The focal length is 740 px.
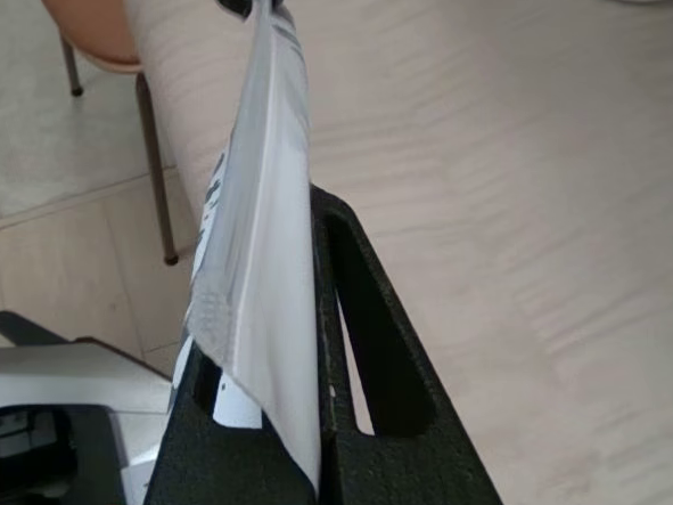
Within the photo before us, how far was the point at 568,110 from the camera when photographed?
17.06 inches

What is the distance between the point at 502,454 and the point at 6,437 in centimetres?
72.8

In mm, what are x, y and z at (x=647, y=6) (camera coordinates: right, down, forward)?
(189, -152, 479)

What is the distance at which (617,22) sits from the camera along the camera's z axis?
470 millimetres

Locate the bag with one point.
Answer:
[263, 193]

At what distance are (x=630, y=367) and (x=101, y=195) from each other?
3.498ft

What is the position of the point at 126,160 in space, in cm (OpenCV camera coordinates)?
(-38.3, -16.8, 129.0)

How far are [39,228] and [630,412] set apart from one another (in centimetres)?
109.9

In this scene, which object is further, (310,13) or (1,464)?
(1,464)

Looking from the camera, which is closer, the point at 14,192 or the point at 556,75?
the point at 556,75

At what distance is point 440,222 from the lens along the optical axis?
15.36 inches

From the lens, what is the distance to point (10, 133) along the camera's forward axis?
131.0 centimetres

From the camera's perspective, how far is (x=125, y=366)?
2.947 feet

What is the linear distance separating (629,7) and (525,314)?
229 millimetres

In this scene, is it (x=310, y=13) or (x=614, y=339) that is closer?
(x=614, y=339)

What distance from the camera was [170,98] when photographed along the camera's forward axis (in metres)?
0.436

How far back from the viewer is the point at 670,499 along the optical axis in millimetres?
327

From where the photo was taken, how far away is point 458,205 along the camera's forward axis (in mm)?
396
